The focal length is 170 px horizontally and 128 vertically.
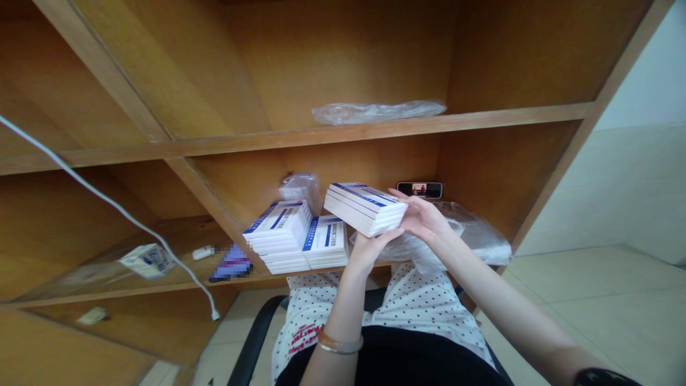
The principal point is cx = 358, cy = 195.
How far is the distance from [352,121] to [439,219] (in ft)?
0.86

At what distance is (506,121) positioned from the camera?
0.22 metres

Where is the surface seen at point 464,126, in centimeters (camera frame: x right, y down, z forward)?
(13.4, -11.6, 22.0)

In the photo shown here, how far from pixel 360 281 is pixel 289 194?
33.6 centimetres

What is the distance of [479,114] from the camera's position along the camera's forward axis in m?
0.21

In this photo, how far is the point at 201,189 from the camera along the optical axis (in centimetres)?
23.8

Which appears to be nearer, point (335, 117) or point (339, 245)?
point (335, 117)

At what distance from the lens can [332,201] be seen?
1.125ft

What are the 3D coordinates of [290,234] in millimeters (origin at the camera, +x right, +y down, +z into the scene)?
(-115, 88, 298)

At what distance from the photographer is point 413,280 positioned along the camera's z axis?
46.6cm

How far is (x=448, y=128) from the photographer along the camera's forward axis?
219 mm

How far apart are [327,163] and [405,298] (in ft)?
1.80

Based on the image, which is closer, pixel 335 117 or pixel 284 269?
pixel 335 117

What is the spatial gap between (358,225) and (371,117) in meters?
0.24

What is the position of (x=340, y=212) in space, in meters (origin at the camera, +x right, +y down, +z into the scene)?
(-0.032, 0.043, 0.329)

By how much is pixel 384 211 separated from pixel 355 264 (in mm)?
113

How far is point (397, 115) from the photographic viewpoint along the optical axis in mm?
282

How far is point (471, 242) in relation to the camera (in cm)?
39.9

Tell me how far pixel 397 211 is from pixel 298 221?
7.54 inches

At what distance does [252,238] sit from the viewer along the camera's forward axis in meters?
0.29
